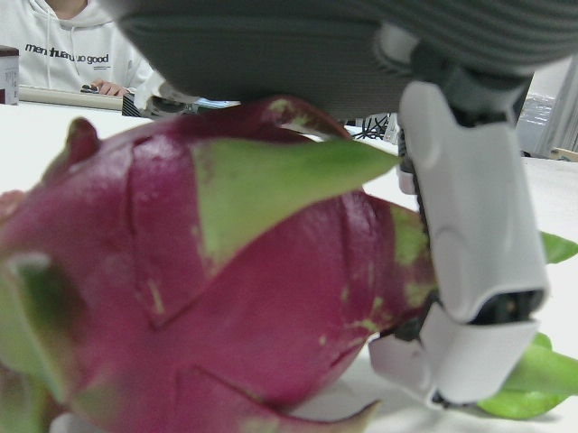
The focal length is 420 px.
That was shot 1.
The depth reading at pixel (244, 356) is 9.0 centimeters.
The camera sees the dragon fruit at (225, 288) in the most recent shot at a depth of 8.7 centimeters.
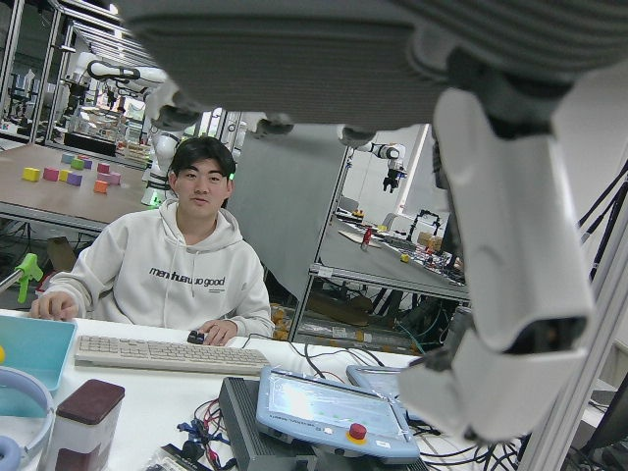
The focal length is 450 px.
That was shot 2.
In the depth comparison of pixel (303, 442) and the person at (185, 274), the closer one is pixel (303, 442).
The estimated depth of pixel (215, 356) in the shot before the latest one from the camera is 8.8 centimeters.
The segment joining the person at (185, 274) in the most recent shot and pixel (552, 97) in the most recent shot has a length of 143.3 centimeters.
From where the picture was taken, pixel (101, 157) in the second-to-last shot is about 9.0 centimeters away.
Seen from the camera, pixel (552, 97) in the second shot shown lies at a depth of 7.7 centimeters.
